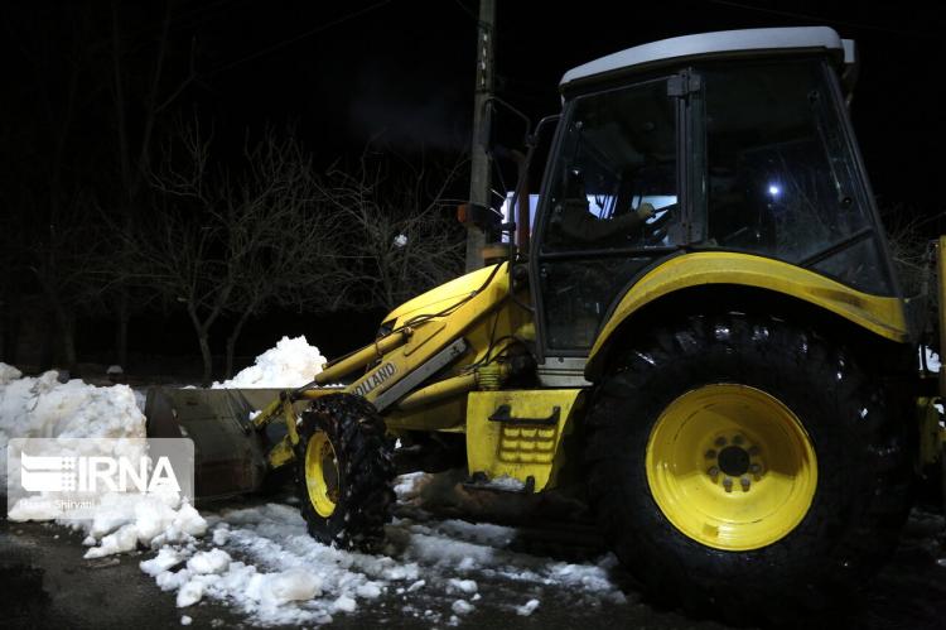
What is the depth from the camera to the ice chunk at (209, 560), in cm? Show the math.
Edge pixels: (187, 567), (231, 558)
True size across the view ≈ 26.0 cm
Size in pixels = sqrt((231 - 187)^2 + (567 - 558)^2) = 45 px
Focal length ≈ 730 px
Distance = focal length * true size / size in pixels = 730 * 26.0 / 45 = 421.8 cm
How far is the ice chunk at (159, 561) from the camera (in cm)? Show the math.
Edge pixels: (142, 571), (181, 551)
True size across the view ≈ 26.2 cm
Size in pixels = sqrt((181 - 142)^2 + (571 - 551)^2) = 44 px
Distance = focal length * true size / size in pixels = 730 * 26.2 / 44 = 434.7 cm
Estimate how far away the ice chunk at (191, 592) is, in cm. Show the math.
Edge pixels: (190, 580), (190, 606)
True size across the view ≈ 13.5 cm
Size in pixels = 606 - 580 = 26 px
Distance = focal length * true size / size in pixels = 730 * 13.5 / 26 = 379.0 cm
